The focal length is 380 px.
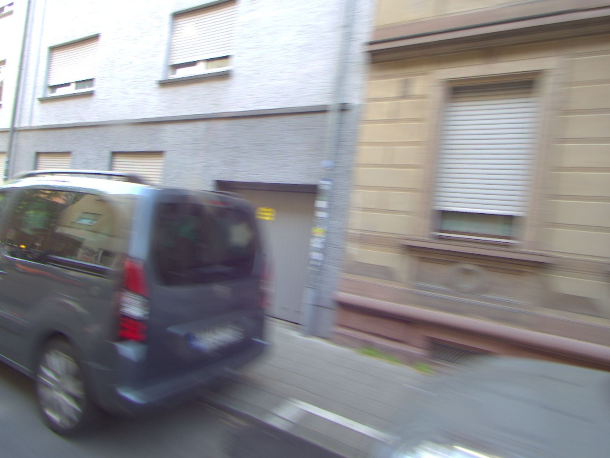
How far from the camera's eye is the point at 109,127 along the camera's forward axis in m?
8.30

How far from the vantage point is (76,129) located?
8.91 m

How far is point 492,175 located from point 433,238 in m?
1.01

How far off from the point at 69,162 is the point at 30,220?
7.38m

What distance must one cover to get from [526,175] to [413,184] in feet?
4.15

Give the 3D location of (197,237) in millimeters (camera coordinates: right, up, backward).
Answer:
(-796, -65, -2745)

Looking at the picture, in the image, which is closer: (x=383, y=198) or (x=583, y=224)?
(x=583, y=224)

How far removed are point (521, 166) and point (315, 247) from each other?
2.74 meters

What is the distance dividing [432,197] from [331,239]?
1.49 meters

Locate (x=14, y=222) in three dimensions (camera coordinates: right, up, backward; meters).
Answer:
(-2.38, 0.05, -2.95)

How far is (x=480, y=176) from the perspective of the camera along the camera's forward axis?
191 inches

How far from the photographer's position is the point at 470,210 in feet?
16.0

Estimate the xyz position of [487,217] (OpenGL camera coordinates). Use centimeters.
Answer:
(230, 13, -489)

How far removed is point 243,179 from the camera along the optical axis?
6.35 metres

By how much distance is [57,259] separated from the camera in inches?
100

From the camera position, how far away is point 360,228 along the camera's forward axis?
533 cm

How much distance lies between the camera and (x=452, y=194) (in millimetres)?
4993

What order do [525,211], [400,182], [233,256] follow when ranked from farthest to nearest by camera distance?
[400,182] > [525,211] > [233,256]

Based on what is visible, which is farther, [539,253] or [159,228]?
[539,253]

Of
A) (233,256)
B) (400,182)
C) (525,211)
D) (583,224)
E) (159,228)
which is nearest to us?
(159,228)

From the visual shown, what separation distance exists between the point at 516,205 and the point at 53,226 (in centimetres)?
483

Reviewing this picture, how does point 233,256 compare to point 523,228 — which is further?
point 523,228

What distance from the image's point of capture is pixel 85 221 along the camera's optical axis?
2.48m
